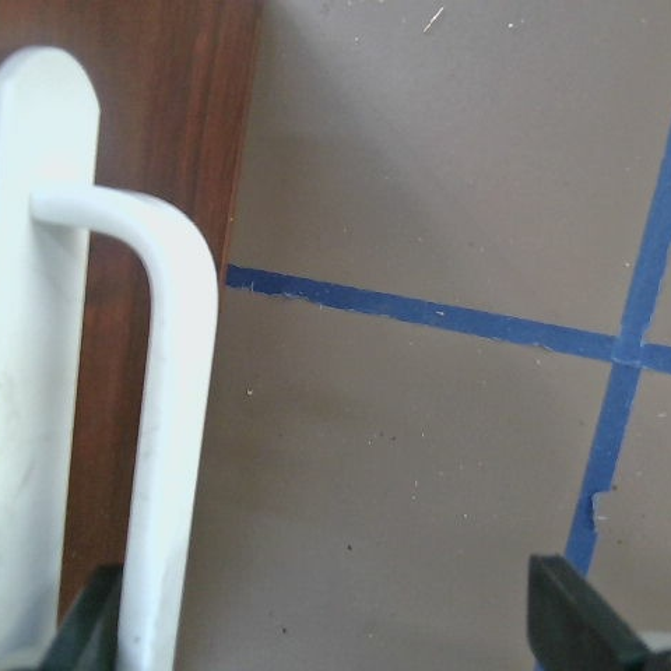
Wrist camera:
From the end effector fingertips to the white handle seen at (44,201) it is 4 in.
